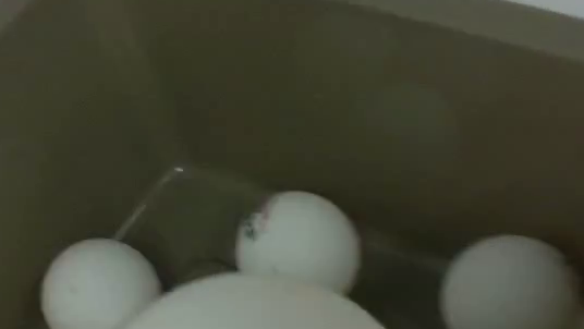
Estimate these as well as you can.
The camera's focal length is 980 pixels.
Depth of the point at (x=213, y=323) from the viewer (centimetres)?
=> approx. 10.9 centimetres
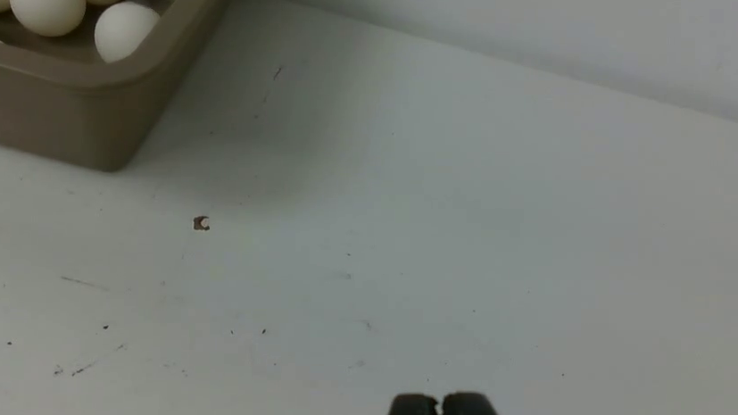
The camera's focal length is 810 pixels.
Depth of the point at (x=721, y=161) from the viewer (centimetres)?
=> approx. 52.2 centimetres
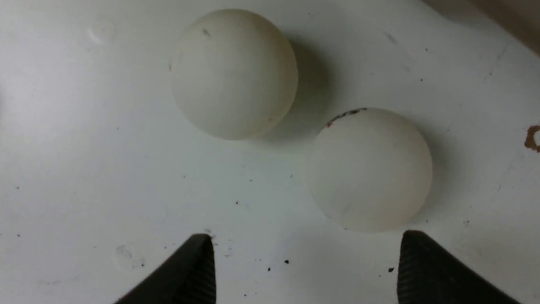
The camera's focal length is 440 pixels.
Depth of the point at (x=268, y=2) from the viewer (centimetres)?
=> approx. 16.0 centimetres
